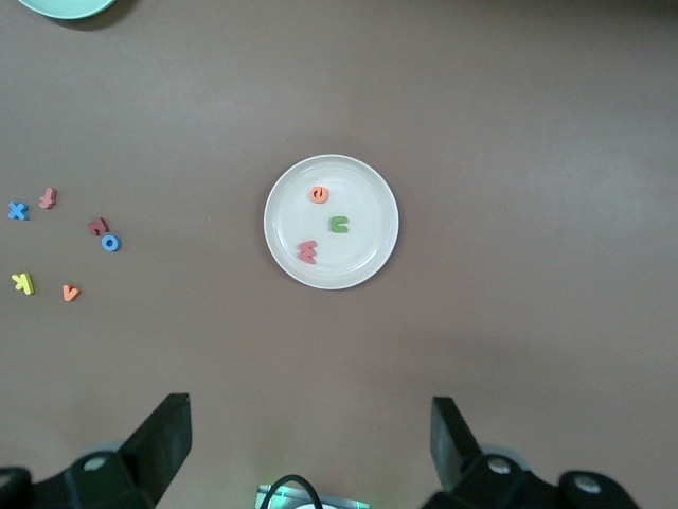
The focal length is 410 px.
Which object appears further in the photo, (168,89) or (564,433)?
(564,433)

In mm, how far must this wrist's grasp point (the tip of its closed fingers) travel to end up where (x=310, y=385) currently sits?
530

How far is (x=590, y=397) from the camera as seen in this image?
2.193 feet

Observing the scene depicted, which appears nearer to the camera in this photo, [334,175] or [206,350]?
[334,175]

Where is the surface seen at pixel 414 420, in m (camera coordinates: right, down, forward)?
(0.121, 0.272, 0.677)

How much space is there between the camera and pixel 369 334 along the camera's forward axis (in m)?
0.656

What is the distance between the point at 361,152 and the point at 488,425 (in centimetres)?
49.1

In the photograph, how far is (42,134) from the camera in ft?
2.008

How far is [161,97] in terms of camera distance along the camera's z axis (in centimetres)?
60.3

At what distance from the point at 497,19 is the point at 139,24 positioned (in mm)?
518

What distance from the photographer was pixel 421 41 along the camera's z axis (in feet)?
1.935

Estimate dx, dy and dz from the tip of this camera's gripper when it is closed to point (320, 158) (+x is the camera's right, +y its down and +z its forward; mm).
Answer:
(-20, -201, 429)

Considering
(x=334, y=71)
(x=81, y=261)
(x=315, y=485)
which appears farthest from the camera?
(x=315, y=485)

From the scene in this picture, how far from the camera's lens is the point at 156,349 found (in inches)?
26.14

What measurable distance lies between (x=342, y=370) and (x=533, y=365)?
0.310 meters

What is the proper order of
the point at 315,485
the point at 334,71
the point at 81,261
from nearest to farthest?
the point at 334,71 < the point at 81,261 < the point at 315,485

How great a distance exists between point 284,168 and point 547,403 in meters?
0.569

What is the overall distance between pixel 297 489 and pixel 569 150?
70.1 centimetres

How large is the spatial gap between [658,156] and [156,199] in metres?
0.766

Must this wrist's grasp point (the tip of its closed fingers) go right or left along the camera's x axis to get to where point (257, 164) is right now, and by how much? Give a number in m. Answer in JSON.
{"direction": "left", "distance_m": 0.115}

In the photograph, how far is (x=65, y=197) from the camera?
0.626 m

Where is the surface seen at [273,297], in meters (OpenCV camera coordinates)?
(-0.107, 0.065, 0.648)

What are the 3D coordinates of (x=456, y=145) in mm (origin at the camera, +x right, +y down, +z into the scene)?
(171, -165, 612)

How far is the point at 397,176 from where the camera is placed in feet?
2.030

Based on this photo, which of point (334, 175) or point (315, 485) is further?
point (315, 485)

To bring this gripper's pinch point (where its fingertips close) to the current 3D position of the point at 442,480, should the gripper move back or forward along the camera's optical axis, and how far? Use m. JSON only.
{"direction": "back", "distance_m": 0.035}

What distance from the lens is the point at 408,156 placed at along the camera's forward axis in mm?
614
